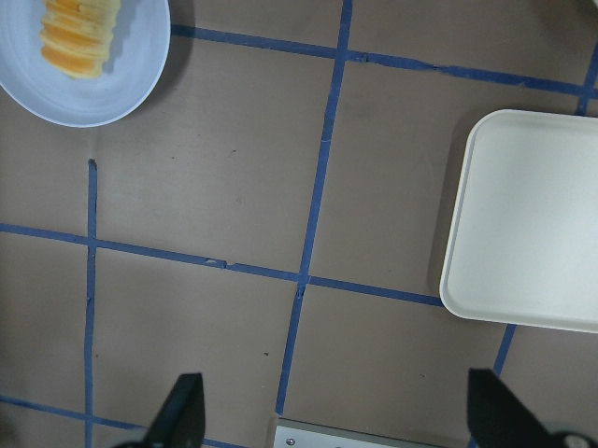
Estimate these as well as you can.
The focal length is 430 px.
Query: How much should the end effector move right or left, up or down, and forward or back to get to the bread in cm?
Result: 21.7 cm to the left, 20.3 cm up, 25.7 cm forward
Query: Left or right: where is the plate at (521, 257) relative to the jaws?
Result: right
